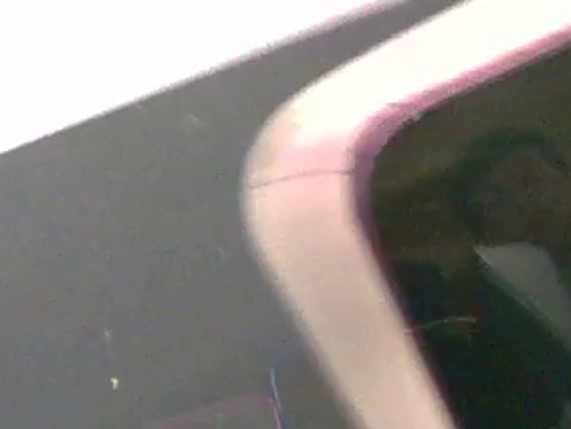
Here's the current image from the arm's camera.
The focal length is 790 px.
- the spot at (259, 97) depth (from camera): 25 inches
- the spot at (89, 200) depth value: 23 inches
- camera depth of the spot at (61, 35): 25 inches
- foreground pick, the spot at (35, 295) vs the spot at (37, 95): the spot at (35, 295)
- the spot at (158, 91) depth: 27 inches
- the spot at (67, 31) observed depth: 25 inches
